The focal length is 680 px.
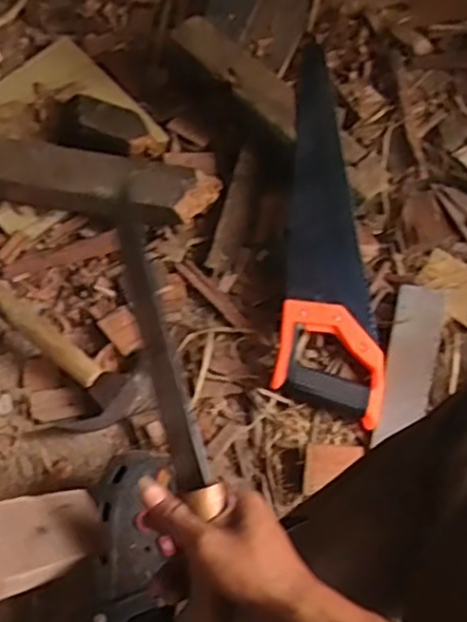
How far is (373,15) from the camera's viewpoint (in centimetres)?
93.0

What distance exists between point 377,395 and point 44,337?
0.368 m

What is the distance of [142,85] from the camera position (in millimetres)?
914

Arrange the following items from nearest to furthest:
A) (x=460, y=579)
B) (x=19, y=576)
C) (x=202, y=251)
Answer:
(x=19, y=576) → (x=460, y=579) → (x=202, y=251)

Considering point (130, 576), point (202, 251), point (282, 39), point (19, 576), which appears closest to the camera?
point (19, 576)

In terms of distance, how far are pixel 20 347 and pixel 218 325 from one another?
23.0 centimetres

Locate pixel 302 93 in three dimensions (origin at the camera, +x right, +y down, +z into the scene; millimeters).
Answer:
(80, -249, 833)

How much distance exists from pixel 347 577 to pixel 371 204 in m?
0.467

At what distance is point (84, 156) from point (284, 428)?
38.3 centimetres

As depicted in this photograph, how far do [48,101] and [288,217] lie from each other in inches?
12.99

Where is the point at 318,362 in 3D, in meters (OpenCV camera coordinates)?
(0.095, 0.060, 0.773)

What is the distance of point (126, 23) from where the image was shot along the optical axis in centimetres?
93.0

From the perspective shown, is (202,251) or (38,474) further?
(202,251)

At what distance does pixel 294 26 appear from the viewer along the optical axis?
36.13 inches

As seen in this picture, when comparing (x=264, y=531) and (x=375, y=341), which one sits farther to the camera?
(x=375, y=341)

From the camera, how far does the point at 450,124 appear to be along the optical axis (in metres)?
0.890

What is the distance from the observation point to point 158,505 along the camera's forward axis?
0.461 m

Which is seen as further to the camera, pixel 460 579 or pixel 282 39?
pixel 282 39

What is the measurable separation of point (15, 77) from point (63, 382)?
40.2cm

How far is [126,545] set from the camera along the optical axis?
2.023ft

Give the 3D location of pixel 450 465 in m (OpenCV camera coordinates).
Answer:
(0.160, 0.115, 0.500)

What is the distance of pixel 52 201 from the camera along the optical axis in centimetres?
81.4

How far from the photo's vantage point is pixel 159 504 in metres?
0.462
